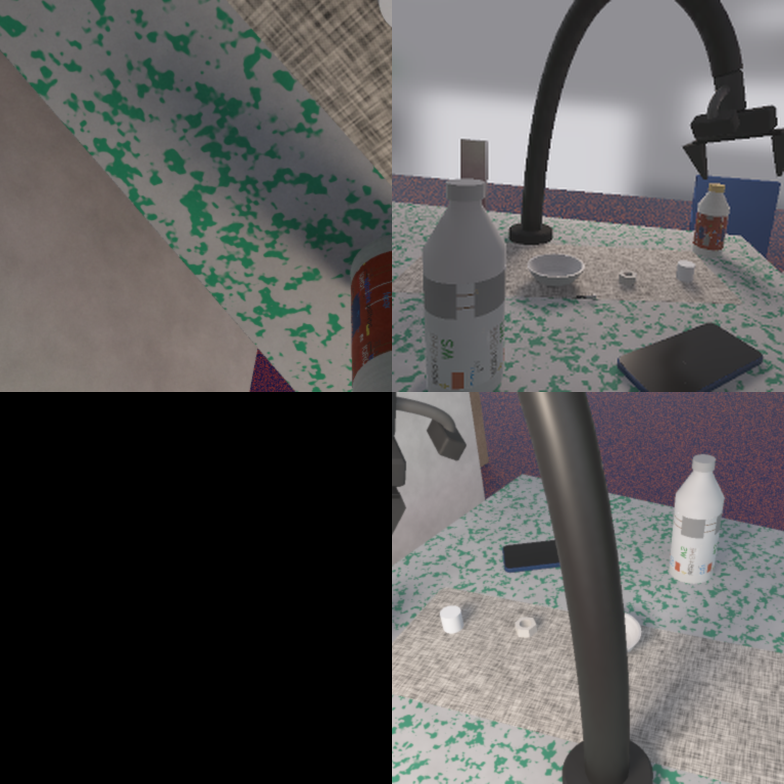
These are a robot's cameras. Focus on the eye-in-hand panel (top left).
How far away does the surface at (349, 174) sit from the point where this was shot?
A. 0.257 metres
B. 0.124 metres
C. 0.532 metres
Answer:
A
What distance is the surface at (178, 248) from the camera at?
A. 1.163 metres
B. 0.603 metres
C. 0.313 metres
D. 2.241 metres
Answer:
C
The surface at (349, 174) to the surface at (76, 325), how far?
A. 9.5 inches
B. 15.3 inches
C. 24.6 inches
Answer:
A
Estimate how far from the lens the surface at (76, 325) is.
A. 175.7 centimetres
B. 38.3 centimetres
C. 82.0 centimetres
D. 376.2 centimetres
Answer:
B
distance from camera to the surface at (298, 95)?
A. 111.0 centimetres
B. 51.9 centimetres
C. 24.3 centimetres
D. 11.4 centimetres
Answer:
C
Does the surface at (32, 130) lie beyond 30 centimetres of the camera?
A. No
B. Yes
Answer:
B
